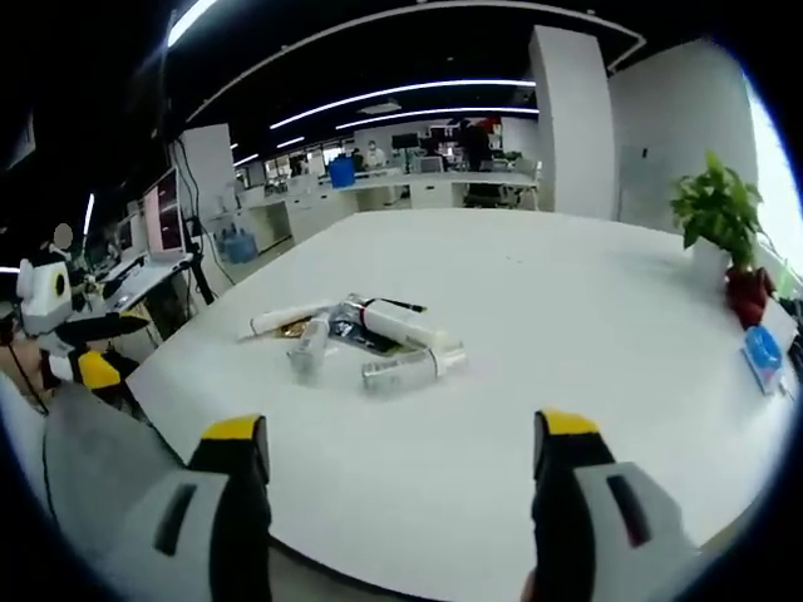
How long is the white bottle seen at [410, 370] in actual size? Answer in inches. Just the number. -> 5
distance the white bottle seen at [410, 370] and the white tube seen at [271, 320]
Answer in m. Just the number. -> 0.26
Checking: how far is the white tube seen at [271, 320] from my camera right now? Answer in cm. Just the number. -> 41
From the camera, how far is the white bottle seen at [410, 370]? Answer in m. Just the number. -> 0.28
